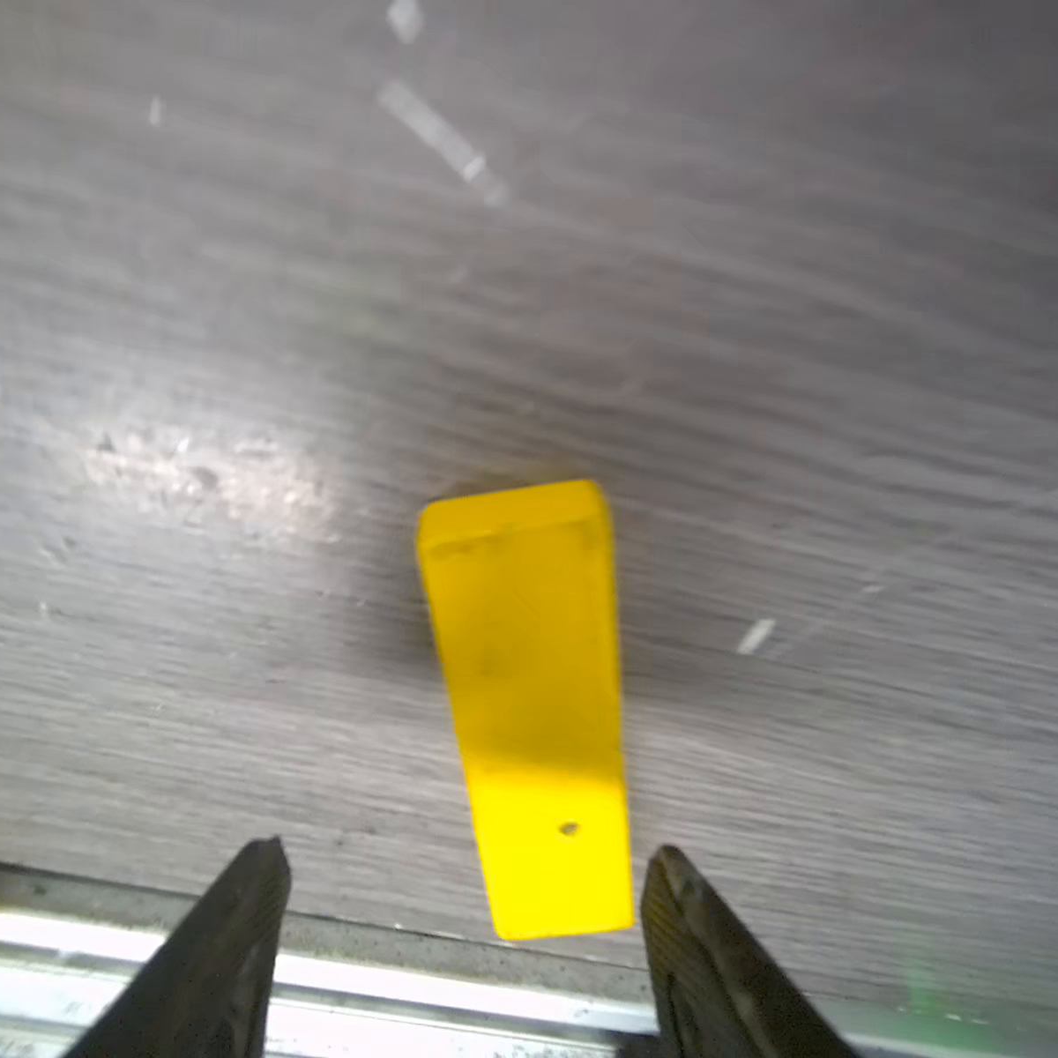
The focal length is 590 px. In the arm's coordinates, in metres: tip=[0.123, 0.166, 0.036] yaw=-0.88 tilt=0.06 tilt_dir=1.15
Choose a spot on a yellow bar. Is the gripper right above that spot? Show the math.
Yellow bar: at (527, 698)
Spot straight below the gripper: (495, 803)
Gap right in the picture ≈ 0.006 m
Gap up in the picture ≈ 0.023 m
Picture right, in the arm's axes = (cos(yaw), sin(yaw)) = (cos(-0.88), sin(-0.88)) = (0.637, -0.771)
Picture up, in the arm's axes = (-sin(yaw), cos(yaw)) = (0.771, 0.637)
Move = gap right × picture right + gap up × picture up = 0.006 × (0.637, -0.771) + 0.023 × (0.771, 0.637) = (0.022, 0.010) m
New position = tip + move = (0.123, 0.166) + (0.022, 0.010) = (0.145, 0.176) m
Distance to move = √(0.022² + 0.010²) = 0.024 m
Lined up (within 0.02 m)? 0.024 ≥ 0.02, so no
